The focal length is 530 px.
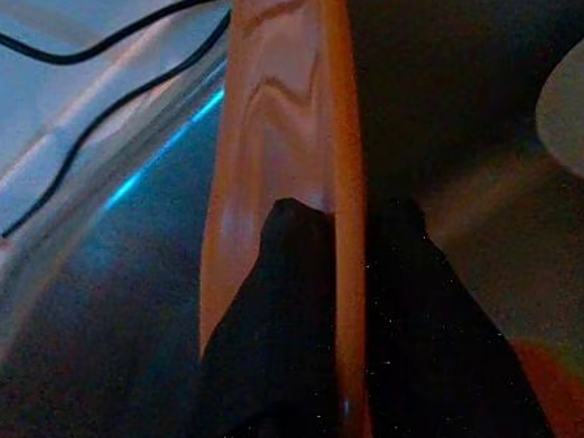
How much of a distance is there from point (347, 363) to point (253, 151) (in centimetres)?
12.1

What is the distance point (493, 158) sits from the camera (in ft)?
1.093

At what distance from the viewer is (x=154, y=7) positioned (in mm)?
358

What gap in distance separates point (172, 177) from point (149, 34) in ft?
0.382

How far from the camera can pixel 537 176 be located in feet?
1.062

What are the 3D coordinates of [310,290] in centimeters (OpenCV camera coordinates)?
(0.3, 0.9, 6.9)

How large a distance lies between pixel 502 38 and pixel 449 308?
0.911 ft

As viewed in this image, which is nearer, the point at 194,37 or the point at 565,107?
the point at 565,107

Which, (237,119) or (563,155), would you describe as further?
(563,155)

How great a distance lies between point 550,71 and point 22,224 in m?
0.400

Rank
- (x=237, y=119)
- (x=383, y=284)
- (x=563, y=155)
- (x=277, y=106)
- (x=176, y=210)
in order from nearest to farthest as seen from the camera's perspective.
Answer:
(x=383, y=284), (x=277, y=106), (x=237, y=119), (x=563, y=155), (x=176, y=210)

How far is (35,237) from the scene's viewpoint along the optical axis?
1.171ft

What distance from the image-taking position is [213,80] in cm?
30.3

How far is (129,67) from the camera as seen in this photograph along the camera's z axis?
37.3 cm

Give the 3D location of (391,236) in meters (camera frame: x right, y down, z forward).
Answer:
(0.014, 0.002, 0.075)

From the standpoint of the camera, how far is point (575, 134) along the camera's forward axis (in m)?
0.266

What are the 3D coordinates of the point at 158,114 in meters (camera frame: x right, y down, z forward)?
(-0.088, -0.070, 0.339)

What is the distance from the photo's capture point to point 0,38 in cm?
29.0

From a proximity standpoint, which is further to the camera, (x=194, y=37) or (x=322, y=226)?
(x=194, y=37)

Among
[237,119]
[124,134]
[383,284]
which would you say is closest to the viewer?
[383,284]

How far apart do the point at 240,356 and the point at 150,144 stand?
285 mm

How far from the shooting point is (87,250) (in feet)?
1.059

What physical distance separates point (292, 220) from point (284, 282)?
0.014m
